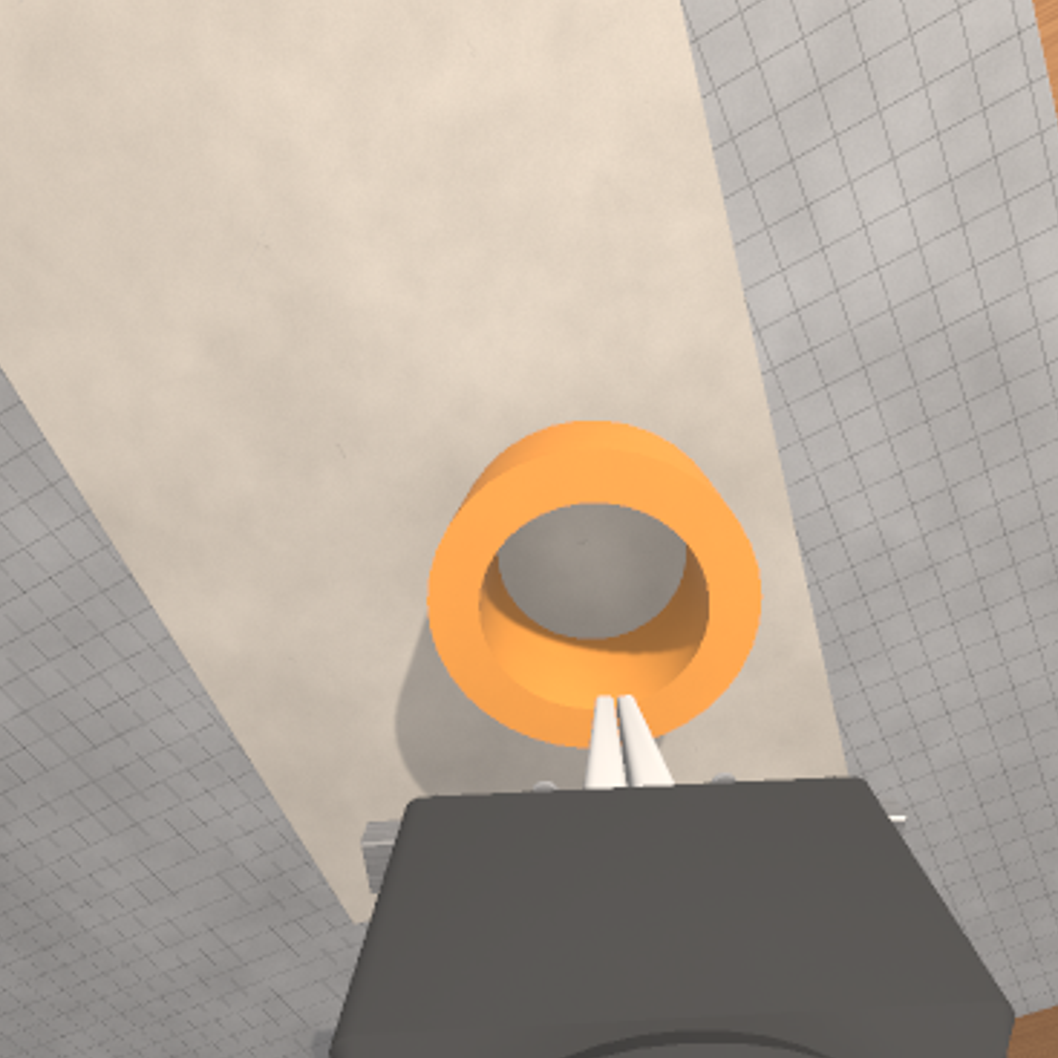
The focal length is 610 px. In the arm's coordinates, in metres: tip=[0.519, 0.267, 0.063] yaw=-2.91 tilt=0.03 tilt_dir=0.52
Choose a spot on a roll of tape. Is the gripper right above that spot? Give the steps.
Roll of tape: at (578, 670)
Spot straight below the gripper: (603, 573)
Offset right in the picture: about -0.012 m
Offset up in the picture: about -0.029 m
Picture right, in the arm's axes = (cos(yaw), sin(yaw)) = (cos(-2.91), sin(-2.91)) = (-0.973, -0.230)
Picture up, in the arm's axes = (-sin(yaw), cos(yaw)) = (0.230, -0.973)
Move = offset right * picture right + offset up * picture up = -0.012 * (-0.973, -0.230) + (-0.029) * (0.230, -0.973) = (0.005, 0.031) m
Target = tip + move = (0.519, 0.267) + (0.005, 0.031) = (0.524, 0.298) m
Length of the move = sqrt(0.005^2 + 0.031^2) = 0.031 m
Lined up (within 0.02 m)? 0.031 >= 0.02, so no
